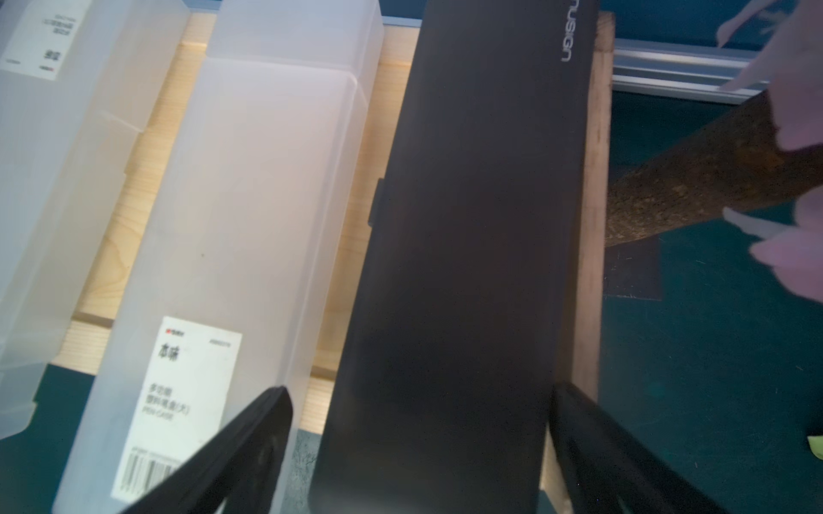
To aim the TCP right at the black case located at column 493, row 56, is that up or down in the image? Use a full sentence.
Answer:
Seen from the hand camera, aiming at the black case calls for a shift up.
Identify whether the black case is left or right of the gripper in the image. Use a full sentence.
Answer:
To line up with the black case, the gripper must shift right.
How far ahead of your fingertips is the black case, counting only the way the gripper faces? Use a full sentence.
Answer:
The approach-axis offset between the TCP and the black case is 2.9 inches.
